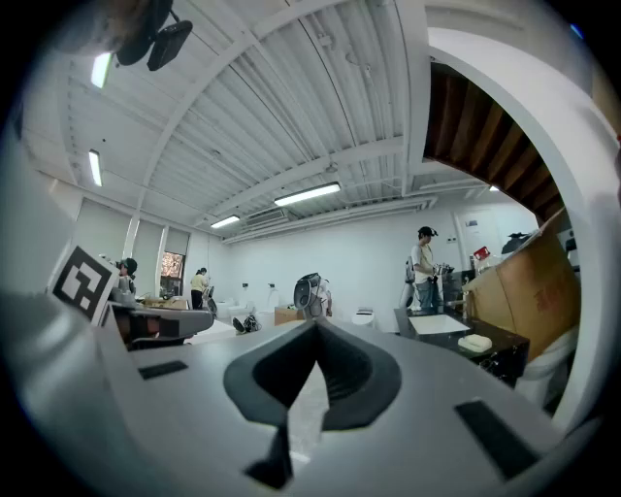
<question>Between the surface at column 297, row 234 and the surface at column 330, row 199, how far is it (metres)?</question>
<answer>1.34 metres.</answer>
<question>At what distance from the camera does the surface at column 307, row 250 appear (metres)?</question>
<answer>3.66 metres.</answer>
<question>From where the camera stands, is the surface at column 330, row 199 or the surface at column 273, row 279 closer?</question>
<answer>The surface at column 330, row 199.</answer>
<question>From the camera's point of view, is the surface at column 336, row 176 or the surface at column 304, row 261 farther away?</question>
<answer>The surface at column 304, row 261.</answer>
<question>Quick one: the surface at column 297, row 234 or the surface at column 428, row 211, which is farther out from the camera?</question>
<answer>The surface at column 297, row 234.</answer>
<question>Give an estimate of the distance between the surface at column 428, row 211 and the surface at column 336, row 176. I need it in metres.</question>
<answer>2.17 metres.</answer>
